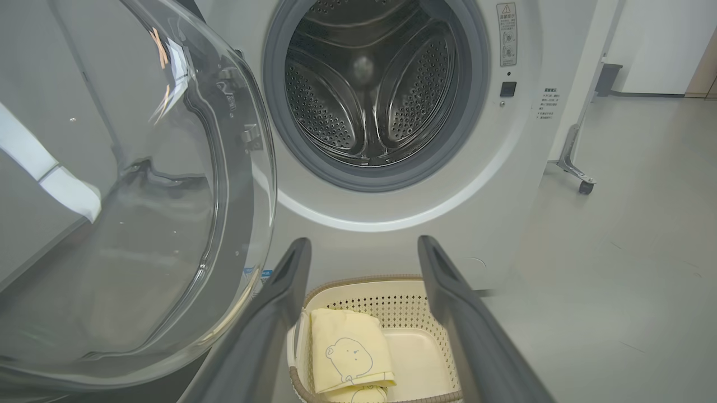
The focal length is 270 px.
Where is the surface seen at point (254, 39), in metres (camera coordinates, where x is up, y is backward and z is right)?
(0.238, -0.358, -0.139)

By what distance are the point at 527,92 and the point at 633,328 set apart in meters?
0.570

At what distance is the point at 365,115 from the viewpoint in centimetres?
75.9

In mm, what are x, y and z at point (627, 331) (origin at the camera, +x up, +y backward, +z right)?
(-246, -557, 580)

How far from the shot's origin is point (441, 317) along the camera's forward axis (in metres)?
0.082

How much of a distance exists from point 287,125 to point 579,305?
2.435ft

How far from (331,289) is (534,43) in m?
0.496

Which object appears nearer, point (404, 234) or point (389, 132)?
point (404, 234)

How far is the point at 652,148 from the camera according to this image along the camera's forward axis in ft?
4.778

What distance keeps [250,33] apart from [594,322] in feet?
2.779

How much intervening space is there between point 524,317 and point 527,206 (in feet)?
0.872

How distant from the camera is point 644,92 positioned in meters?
2.374

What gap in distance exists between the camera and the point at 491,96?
1.350 ft

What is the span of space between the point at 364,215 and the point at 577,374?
495mm

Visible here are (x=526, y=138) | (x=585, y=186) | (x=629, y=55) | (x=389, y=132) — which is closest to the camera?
(x=526, y=138)

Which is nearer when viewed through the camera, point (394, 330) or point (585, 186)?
point (394, 330)

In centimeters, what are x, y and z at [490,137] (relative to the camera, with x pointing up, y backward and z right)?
(13.1, -44.4, 21.9)

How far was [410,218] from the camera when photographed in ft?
1.680

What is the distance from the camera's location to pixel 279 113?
1.341ft

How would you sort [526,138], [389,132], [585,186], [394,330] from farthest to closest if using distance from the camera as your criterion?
[585,186]
[389,132]
[394,330]
[526,138]

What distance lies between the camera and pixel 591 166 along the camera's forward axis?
1250 millimetres

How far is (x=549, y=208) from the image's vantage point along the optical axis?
0.964 m
